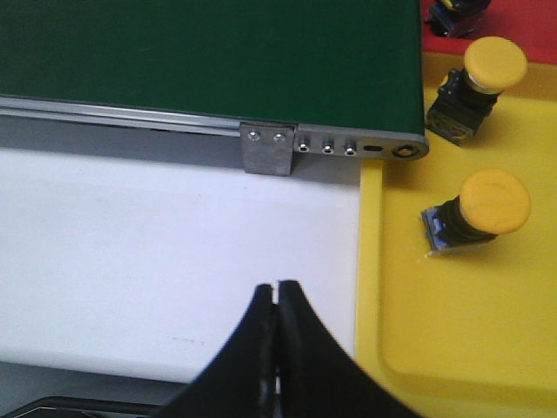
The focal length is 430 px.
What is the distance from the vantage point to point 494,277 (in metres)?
0.293

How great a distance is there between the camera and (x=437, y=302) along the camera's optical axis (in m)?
0.287

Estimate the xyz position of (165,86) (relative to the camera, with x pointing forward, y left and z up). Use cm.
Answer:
(26.1, 6.7, 6.8)

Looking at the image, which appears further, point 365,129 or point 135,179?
point 135,179

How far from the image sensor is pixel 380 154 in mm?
267

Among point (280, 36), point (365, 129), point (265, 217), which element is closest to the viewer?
point (365, 129)

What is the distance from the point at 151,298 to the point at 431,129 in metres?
0.239

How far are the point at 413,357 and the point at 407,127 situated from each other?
0.145 m

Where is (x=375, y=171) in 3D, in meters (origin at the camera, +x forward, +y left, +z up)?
(0.289, -0.067, 0.018)

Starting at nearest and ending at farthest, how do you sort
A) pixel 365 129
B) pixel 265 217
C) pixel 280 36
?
pixel 365 129 → pixel 280 36 → pixel 265 217

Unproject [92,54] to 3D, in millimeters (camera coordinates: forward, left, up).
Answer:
(266, 113, 89)

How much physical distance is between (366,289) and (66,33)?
9.65 inches

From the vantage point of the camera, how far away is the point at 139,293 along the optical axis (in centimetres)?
28.5

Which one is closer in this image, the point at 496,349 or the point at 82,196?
the point at 496,349

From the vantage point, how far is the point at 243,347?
8.1 centimetres

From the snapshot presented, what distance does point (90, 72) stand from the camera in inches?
10.31

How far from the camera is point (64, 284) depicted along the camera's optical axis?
28.6 cm

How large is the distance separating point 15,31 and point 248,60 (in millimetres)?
147

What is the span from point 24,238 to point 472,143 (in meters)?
0.331

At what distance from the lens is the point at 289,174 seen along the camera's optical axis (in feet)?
1.036

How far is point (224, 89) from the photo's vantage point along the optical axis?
10.29 inches

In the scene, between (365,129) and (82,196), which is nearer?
(365,129)

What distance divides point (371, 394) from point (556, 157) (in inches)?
13.10
